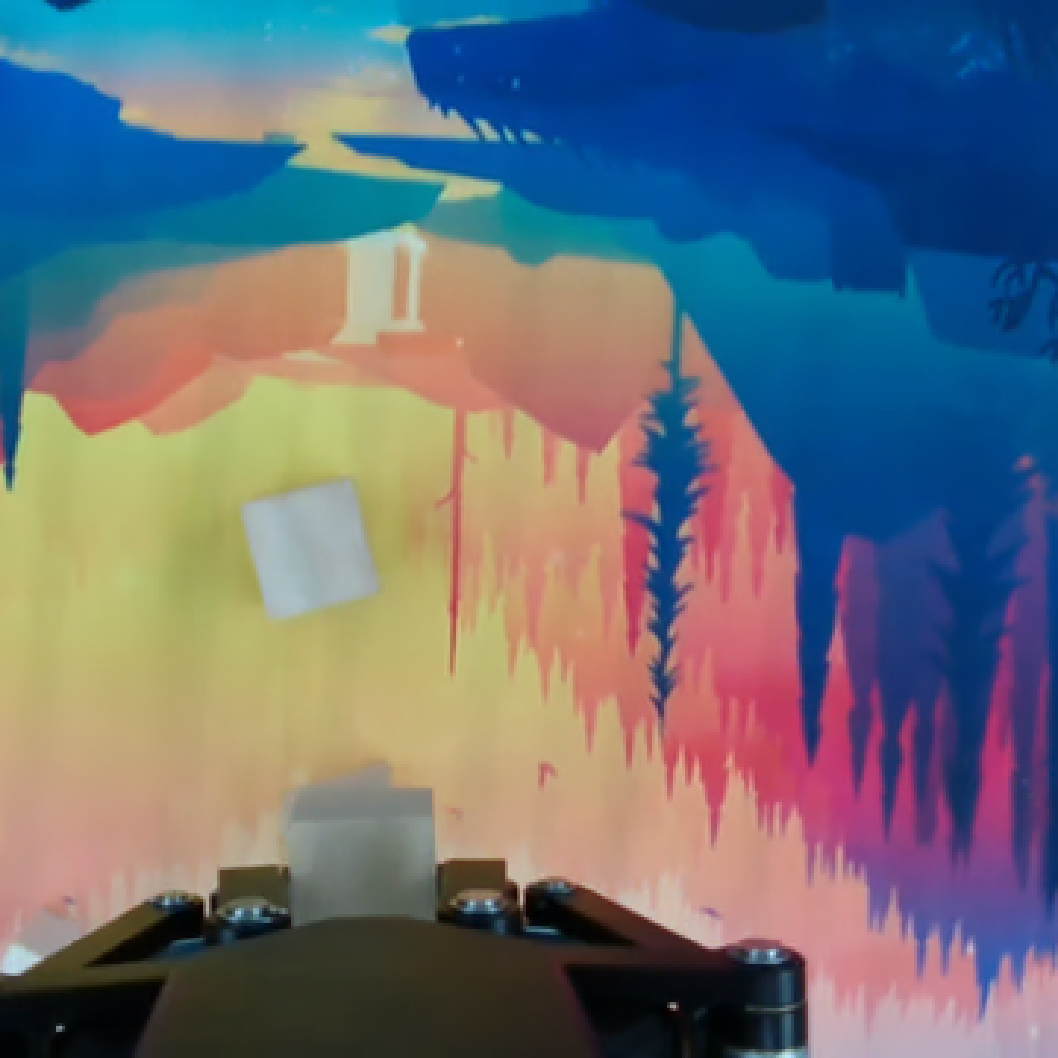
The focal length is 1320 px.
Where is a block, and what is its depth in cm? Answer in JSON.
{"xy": [307, 530], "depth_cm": 33.1}
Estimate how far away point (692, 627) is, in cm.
36.5
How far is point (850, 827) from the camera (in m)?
0.37
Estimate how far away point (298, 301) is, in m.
0.35
